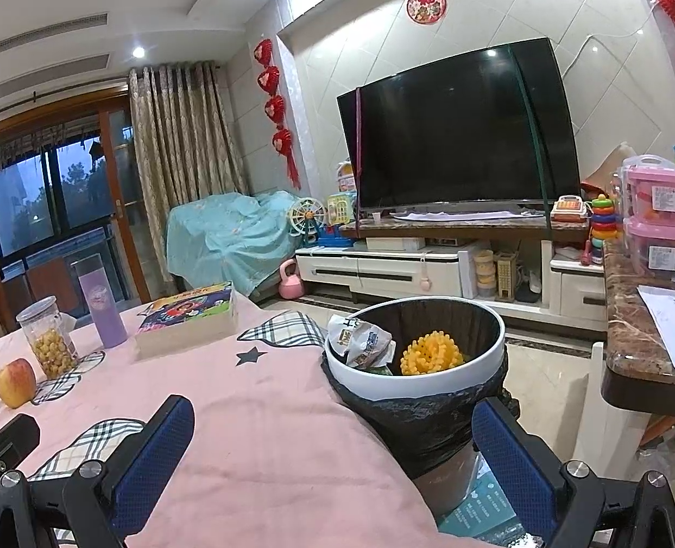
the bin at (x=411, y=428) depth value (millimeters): 258
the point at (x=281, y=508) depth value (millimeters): 189
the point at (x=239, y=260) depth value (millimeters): 2017
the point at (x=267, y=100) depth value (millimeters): 2389
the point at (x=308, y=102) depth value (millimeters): 2191
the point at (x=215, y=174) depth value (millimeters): 2823
